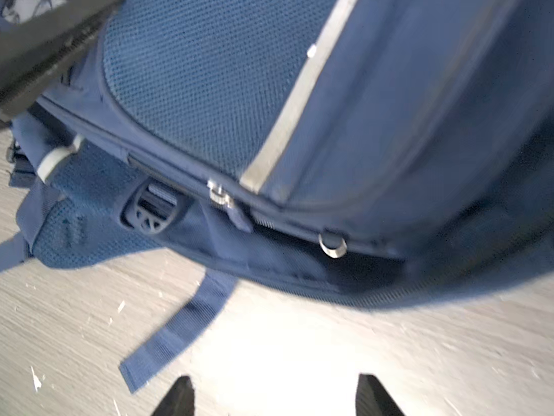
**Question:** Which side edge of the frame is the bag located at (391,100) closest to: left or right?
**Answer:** right

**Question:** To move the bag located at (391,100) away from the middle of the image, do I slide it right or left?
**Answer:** right

